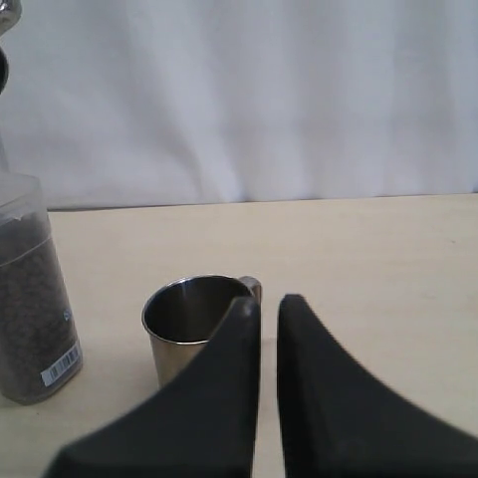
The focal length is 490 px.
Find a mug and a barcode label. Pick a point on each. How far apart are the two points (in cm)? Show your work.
Mug: at (183, 314), depth ≈ 39.6 cm
Barcode label: at (70, 358), depth ≈ 41.4 cm
Difference across the image ≈ 10.5 cm
Depth difference = 41.4 - 39.6 = 1.8 cm
Straight-line distance = √(difference across the image² + depth difference²) = √(10.5² + 1.8²) = 10.7 cm
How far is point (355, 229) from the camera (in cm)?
61.1
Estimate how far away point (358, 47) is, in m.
0.57
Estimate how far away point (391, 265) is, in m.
0.53
